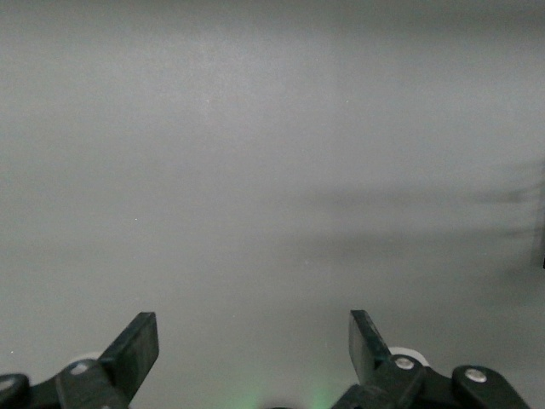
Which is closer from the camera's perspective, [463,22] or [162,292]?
[463,22]

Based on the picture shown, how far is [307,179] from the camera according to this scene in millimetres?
573

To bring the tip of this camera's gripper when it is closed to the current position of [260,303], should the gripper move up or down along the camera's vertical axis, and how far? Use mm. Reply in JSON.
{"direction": "down", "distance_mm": 123}

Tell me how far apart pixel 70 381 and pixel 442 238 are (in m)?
0.611

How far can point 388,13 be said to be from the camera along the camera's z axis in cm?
50.1

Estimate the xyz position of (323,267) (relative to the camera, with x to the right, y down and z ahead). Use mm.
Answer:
(89, 111, 615)

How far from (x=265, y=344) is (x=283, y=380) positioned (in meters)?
0.094

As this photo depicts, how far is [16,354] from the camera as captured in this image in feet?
2.287

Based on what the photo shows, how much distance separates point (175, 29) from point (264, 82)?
0.162 metres

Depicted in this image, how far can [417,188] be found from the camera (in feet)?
1.868

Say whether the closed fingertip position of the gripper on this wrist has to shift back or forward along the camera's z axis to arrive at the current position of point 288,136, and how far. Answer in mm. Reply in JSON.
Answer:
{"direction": "forward", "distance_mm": 391}

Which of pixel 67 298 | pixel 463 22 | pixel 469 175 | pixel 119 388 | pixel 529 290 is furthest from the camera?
pixel 67 298

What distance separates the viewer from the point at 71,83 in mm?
548

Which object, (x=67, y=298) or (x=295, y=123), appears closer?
(x=295, y=123)

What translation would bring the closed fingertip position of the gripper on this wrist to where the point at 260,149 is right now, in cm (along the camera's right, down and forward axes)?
(-1.5, -16.2, 39.9)

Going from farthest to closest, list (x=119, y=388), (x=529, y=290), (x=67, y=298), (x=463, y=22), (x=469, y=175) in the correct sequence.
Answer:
(x=67, y=298), (x=529, y=290), (x=469, y=175), (x=463, y=22), (x=119, y=388)

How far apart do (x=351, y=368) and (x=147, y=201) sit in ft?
1.702

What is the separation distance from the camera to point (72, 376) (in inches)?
3.98

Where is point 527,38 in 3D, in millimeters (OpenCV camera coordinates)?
(386, -259, 502)

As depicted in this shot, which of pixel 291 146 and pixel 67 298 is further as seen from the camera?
pixel 67 298

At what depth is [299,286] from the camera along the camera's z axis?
627 mm

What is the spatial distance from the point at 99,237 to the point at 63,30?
13.90 inches

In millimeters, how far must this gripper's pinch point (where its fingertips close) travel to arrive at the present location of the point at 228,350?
563

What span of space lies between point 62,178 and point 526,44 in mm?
800

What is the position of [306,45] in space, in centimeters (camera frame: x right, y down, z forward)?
(5.0, -25.6, 51.8)

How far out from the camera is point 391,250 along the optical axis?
601 millimetres

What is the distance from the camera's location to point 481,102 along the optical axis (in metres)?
0.529
